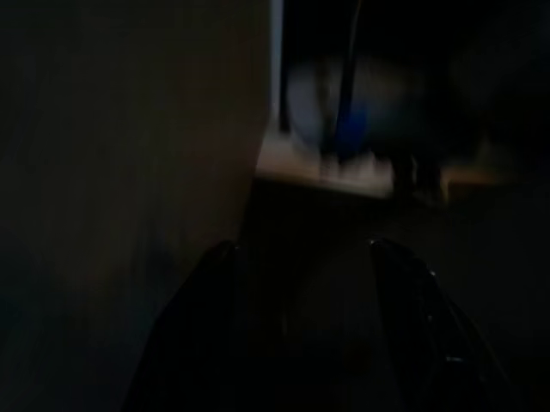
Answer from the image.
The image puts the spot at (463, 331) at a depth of 6.9 centimeters.
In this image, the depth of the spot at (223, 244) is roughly 10.4 centimeters.
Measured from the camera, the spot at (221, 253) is 9.8 centimeters away.
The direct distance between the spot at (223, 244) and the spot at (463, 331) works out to 6.5 centimeters.
